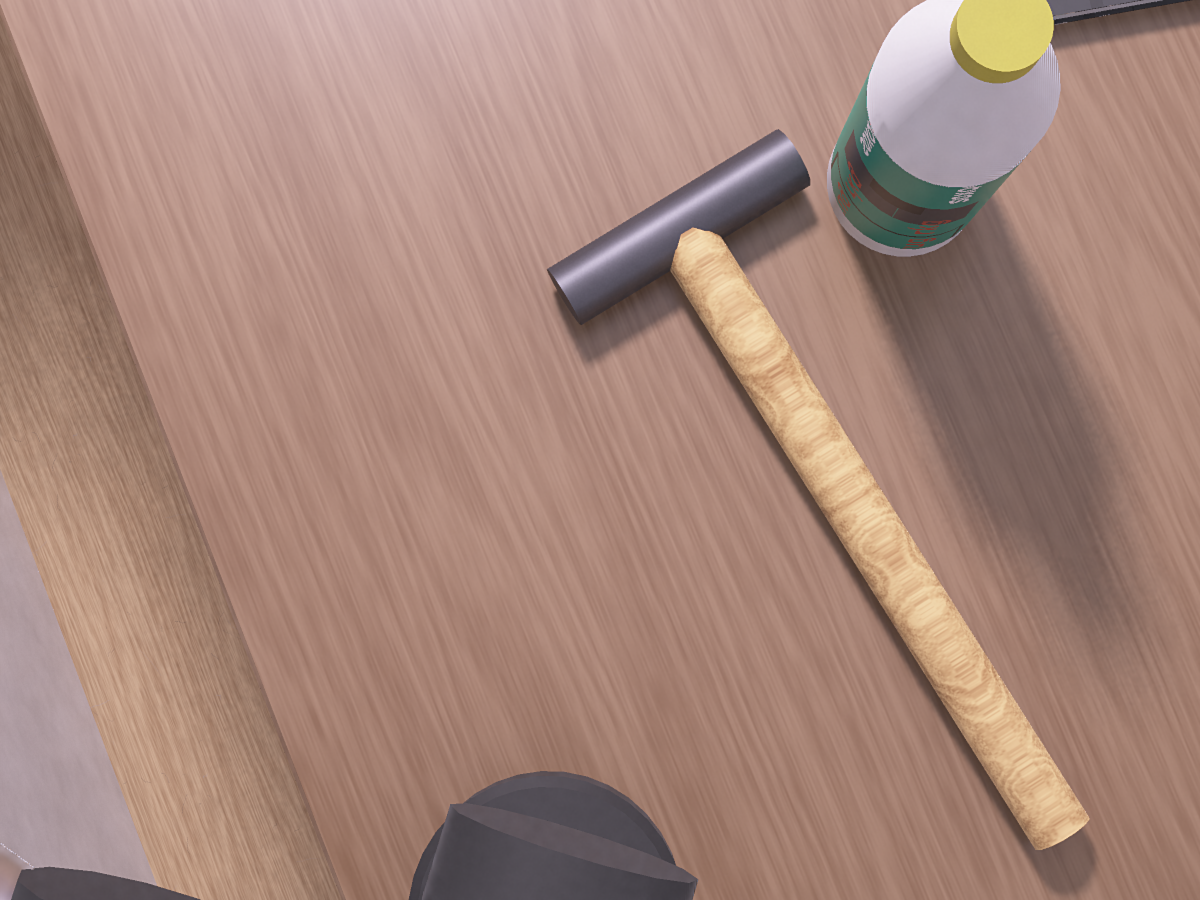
how far away is the hammer near (821, 451) from the camera in this shot
Give it in inches. Reply in plain English. Answer: Along the camera's viewing axis, the hammer near (821, 451) is 29.9in out.
Tell me the distance between the camera and the bottle near (943, 121). Give it in inches. Reply in plain English. Answer: The z-distance from the camera to the bottle near (943, 121) is 24.9in.
Estimate depth: the spot at (215, 689). Give it in inches. Reply in plain English. Answer: From where the picture was taken, the spot at (215, 689) is about 60.0in away.
How far away does the spot at (157, 593) sit from the point where this was shot? Give it in inches. Reply in plain English. Answer: Looking through the camera, the spot at (157, 593) is about 60.3in away.
please estimate depth for the spot at (488, 179)
Give it in inches. Reply in plain English. Answer: From the lens, the spot at (488, 179) is about 31.4in away.
